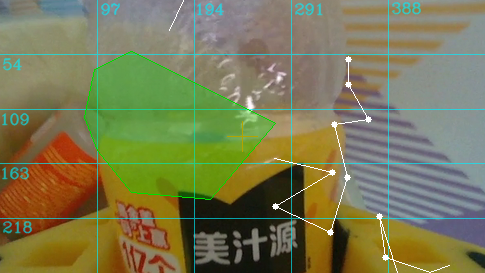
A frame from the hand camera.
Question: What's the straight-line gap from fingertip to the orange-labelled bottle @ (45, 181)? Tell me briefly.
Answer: Around 15.9 centimeters, I'd say.

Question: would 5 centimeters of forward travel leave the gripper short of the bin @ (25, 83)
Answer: Yes.

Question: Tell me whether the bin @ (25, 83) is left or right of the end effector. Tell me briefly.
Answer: From what I can see, left.

